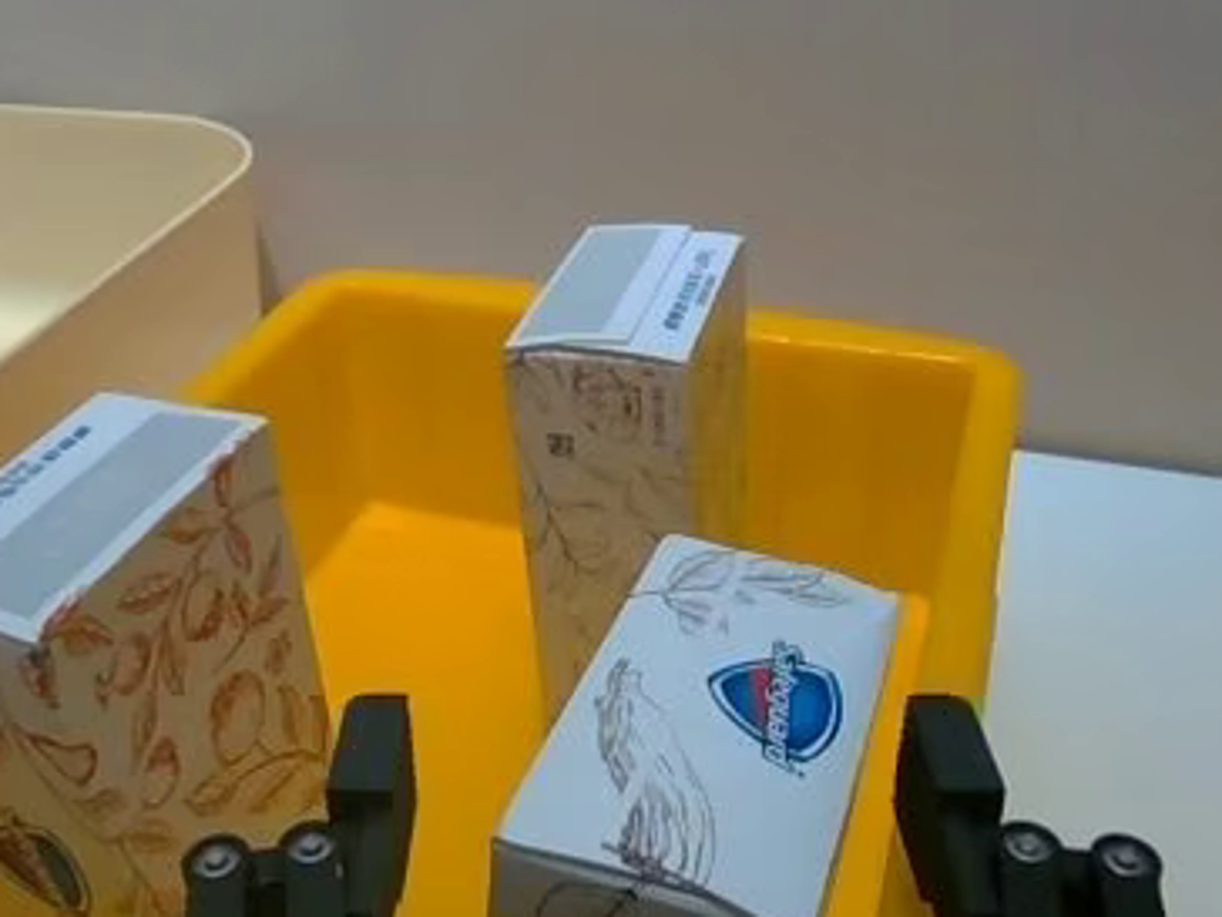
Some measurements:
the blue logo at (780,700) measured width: 1.4 cm
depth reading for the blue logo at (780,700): 15.7 cm
